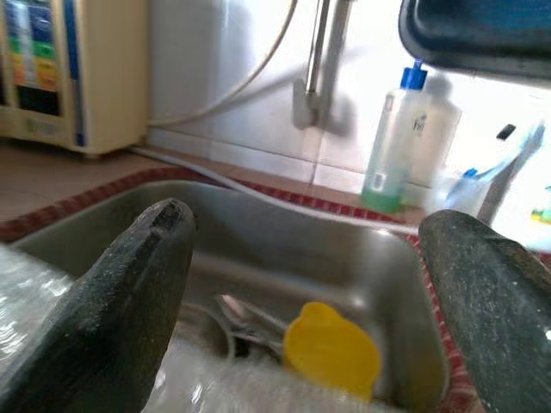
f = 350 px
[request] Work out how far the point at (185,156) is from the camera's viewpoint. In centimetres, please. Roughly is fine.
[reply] 61 centimetres.
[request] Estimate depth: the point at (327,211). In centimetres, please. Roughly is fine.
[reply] 50 centimetres or so.
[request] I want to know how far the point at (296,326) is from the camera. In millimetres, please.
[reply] 422 millimetres, roughly.
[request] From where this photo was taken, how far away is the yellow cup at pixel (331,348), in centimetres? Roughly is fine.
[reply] The depth is 40 centimetres.
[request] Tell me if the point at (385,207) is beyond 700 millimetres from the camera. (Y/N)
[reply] N
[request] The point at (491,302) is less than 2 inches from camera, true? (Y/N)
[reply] N
